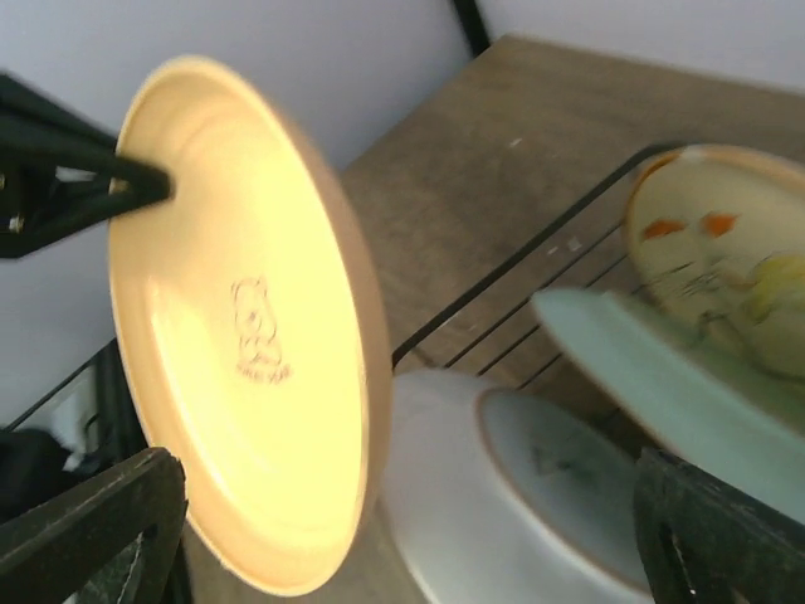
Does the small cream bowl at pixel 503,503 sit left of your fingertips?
No
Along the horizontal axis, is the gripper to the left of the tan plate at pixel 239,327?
No
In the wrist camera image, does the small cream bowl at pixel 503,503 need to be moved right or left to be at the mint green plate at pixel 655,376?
Right
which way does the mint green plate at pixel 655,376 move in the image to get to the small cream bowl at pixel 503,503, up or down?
Down
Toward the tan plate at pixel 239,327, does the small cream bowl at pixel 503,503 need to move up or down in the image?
Up
